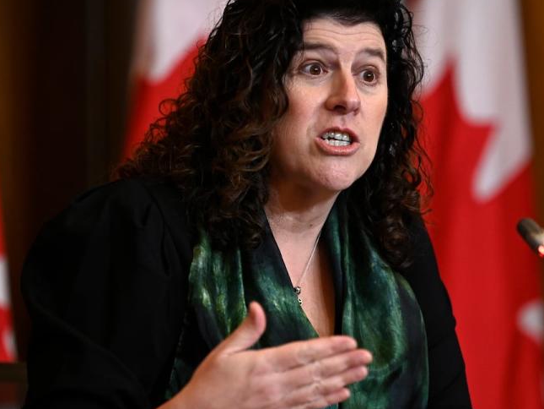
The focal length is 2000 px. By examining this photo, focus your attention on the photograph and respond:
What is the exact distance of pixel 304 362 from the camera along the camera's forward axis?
2484mm

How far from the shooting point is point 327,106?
11.2 feet

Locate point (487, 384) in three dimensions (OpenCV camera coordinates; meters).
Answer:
(0.67, 0.56, 6.17)

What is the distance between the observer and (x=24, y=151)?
20.4ft

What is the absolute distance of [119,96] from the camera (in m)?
6.41

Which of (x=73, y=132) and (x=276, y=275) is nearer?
(x=276, y=275)

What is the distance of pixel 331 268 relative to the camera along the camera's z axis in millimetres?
3707

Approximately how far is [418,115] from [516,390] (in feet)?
3.00

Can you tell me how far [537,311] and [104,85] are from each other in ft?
5.15

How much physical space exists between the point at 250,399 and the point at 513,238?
4004mm

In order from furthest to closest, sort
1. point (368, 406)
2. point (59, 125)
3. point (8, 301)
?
point (59, 125)
point (8, 301)
point (368, 406)

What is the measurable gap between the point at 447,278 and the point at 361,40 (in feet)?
9.13

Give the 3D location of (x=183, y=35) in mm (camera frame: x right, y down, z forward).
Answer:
(-246, -468, 5561)

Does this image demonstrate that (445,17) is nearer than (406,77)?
No

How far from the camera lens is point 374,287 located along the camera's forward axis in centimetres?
365

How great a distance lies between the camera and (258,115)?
3468 millimetres

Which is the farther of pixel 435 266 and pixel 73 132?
pixel 73 132

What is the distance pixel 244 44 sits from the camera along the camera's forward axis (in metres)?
3.51

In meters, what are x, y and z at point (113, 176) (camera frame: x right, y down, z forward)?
(-0.30, -0.05, 3.75)

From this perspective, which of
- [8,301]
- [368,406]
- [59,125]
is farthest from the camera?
[59,125]

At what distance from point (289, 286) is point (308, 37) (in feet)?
1.42

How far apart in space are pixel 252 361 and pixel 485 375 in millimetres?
3808

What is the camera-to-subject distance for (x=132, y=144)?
5.53 meters
